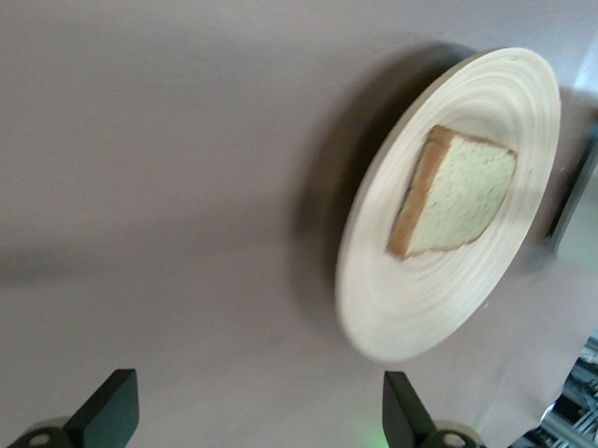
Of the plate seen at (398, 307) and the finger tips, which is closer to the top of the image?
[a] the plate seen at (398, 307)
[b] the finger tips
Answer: [a] the plate seen at (398, 307)
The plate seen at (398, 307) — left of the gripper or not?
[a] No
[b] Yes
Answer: [a] No
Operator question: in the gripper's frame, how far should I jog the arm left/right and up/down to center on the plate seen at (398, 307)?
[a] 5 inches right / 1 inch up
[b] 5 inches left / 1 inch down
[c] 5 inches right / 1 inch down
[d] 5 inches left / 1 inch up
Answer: [c] 5 inches right / 1 inch down
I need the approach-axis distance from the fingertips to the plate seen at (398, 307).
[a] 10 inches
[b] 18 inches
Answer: [a] 10 inches
